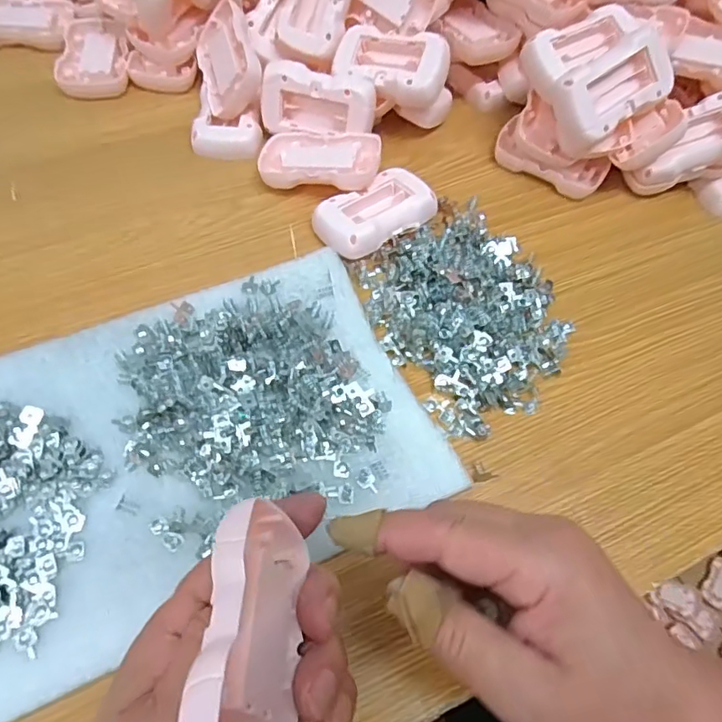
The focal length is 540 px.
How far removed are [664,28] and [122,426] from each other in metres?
0.501

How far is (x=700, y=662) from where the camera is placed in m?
0.203

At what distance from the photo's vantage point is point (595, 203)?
441 mm

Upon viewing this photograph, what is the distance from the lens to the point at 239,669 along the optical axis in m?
0.177

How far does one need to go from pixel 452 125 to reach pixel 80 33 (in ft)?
1.096

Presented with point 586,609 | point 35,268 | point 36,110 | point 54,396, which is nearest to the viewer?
point 586,609

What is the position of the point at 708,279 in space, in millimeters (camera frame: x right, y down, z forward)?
(262, -62, 411)

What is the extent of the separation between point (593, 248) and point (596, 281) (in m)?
0.032

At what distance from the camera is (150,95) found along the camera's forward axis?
463mm

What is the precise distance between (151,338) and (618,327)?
31.6 centimetres

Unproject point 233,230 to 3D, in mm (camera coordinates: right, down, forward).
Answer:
(-93, -95, 397)

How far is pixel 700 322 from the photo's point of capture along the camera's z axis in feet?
1.282

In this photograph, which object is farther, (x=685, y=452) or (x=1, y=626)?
(x=685, y=452)

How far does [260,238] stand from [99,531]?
220 millimetres

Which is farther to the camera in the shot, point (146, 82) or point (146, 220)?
point (146, 82)

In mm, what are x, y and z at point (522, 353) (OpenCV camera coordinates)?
(105, -5, 354)

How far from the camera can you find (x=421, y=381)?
34.5 cm

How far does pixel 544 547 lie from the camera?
19.4 centimetres

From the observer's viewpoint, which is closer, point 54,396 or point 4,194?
point 54,396

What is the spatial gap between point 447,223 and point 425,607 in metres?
0.286

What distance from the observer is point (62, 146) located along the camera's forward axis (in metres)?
0.431

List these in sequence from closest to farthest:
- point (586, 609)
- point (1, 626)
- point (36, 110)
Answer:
1. point (586, 609)
2. point (1, 626)
3. point (36, 110)

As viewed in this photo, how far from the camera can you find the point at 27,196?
1.311ft
